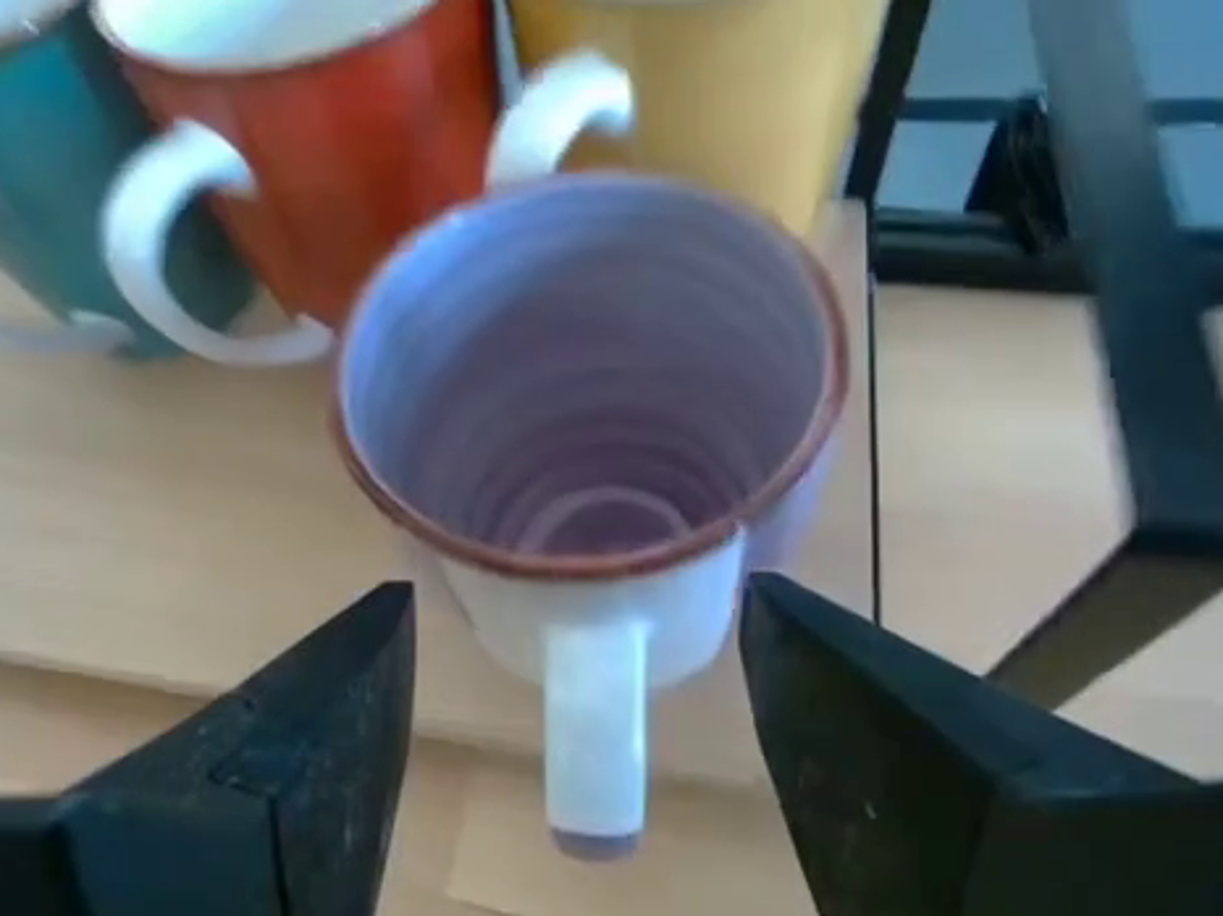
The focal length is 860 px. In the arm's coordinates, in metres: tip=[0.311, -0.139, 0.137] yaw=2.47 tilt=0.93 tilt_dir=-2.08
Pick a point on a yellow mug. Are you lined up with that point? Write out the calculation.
Yellow mug: at (744, 69)
Spot straight below the gripper: (654, 829)
Error right in the picture ≈ 0.039 m
Error up in the picture ≈ 0.129 m
Picture right, in the arm's axes = (cos(yaw), sin(yaw)) = (cos(2.47), sin(2.47)) = (-0.783, 0.622)
Picture up, in the arm's axes = (-sin(yaw), cos(yaw)) = (-0.622, -0.783)
Move = error right * picture right + error up * picture up = 0.039 * (-0.783, 0.622) + 0.129 * (-0.622, -0.783) = (-0.111, -0.077) m
New position = tip + move = (0.311, -0.139) + (-0.111, -0.077) = (0.200, -0.216) m
Length of the move = sqrt((-0.111)^2 + (-0.077)^2) = 0.135 m
Lined up (within 0.02 m)? 0.135 >= 0.02, so no
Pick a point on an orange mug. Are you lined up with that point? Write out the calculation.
Orange mug: at (324, 103)
Spot straight below the gripper: (654, 829)
Error right in the picture ≈ -0.052 m
Error up in the picture ≈ 0.127 m
Picture right, in the arm's axes = (cos(yaw), sin(yaw)) = (cos(2.47), sin(2.47)) = (-0.783, 0.622)
Picture up, in the arm's axes = (-sin(yaw), cos(yaw)) = (-0.622, -0.783)
Move = error right * picture right + error up * picture up = -0.052 * (-0.783, 0.622) + 0.127 * (-0.622, -0.783) = (-0.038, -0.132) m
New position = tip + move = (0.311, -0.139) + (-0.038, -0.132) = (0.273, -0.271) m
Length of the move = sqrt((-0.038)^2 + (-0.132)^2) = 0.137 m
Lined up (within 0.02 m)? 0.137 >= 0.02, so no
